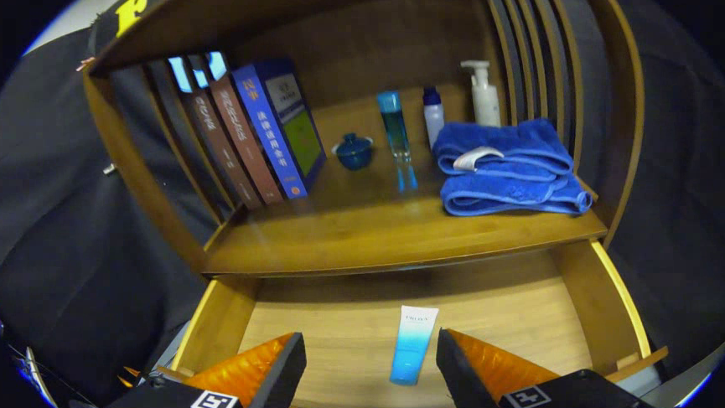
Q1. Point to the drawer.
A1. x=365, y=314

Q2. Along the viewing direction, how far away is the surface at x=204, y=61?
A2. 37.5 cm

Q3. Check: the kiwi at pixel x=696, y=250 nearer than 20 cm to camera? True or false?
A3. kiwi not found

